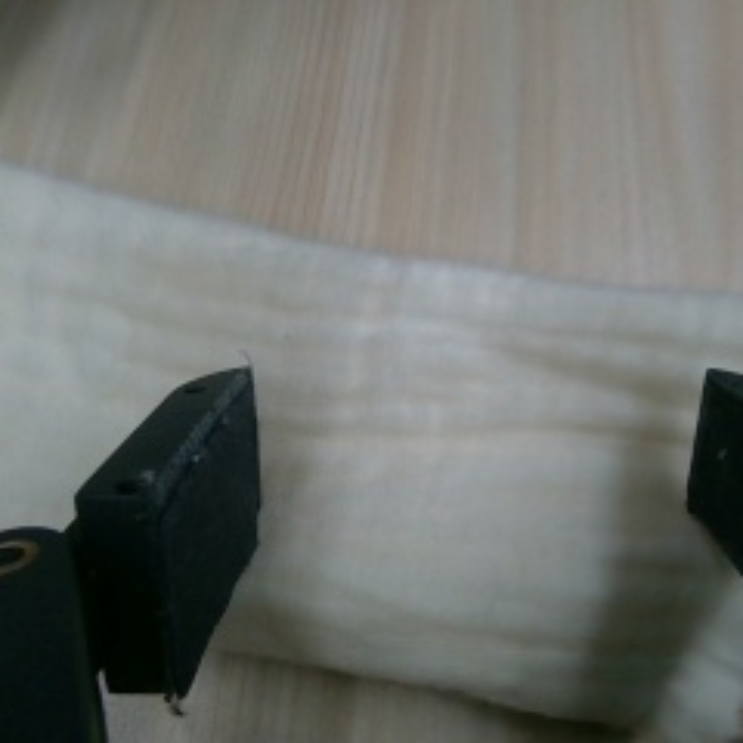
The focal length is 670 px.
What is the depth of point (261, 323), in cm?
12.4
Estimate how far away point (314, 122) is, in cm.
14.3
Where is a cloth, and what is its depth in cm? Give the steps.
Position in the image: (487, 564)
Opposite edges: (357, 674), (425, 264)
Size in pixels = sqrt((425 - 357)**2 + (674 - 264)**2) = 416 px
Physical size ~ 7.4 cm
Depth = focal length * physical size / size in pixels = 670 * 7.4 / 416 = 11.9 cm
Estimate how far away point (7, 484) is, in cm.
9.4
